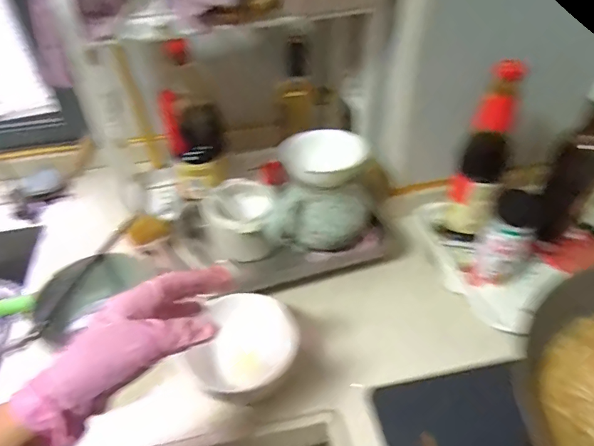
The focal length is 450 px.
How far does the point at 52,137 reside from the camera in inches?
34.38

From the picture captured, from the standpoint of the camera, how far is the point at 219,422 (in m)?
0.510

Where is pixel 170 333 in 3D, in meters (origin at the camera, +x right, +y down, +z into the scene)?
(-0.091, 0.079, 0.322)

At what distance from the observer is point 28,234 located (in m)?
0.808

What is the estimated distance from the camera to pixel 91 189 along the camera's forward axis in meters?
0.853

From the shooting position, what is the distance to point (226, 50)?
2.267ft

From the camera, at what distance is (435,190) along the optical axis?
757 mm

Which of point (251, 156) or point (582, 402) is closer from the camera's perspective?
point (582, 402)

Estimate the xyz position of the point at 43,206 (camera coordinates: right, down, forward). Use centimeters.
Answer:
(-47.3, -3.1, 83.5)

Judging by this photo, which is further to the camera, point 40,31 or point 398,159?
point 398,159

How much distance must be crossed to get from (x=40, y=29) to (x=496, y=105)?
56.9cm

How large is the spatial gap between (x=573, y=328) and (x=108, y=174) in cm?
79.5

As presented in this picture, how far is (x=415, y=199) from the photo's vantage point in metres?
0.748

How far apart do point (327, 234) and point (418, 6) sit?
321mm

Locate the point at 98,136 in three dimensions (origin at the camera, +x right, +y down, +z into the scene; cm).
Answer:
(-35.8, -15.6, 80.8)

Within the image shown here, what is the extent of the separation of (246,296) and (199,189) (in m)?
0.276

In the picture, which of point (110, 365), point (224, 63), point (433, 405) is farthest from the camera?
point (224, 63)

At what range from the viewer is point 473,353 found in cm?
57.4

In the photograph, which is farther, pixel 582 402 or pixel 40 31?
pixel 40 31

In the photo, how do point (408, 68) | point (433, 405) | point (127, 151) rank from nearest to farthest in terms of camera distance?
point (433, 405)
point (408, 68)
point (127, 151)

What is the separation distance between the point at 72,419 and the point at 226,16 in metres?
0.474

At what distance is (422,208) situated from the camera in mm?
745

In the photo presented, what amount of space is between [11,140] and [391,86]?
738mm
